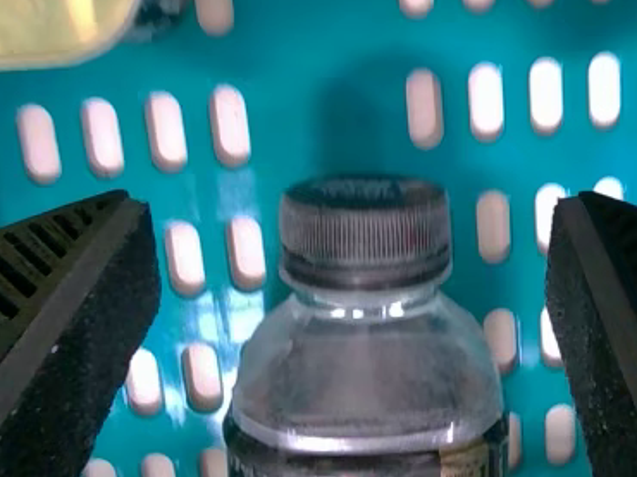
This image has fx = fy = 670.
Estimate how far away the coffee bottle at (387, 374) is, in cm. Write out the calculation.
Real size ≈ 6.0 cm
Edges: (238, 374), (498, 374)
Size in the image = 498 - 238 = 260 px
Depth = focal length × real size / size in the image = 670 × 6.0 / 260 = 15.5 cm
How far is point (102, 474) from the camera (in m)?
0.206
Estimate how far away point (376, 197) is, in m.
0.153
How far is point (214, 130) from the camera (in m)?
0.191
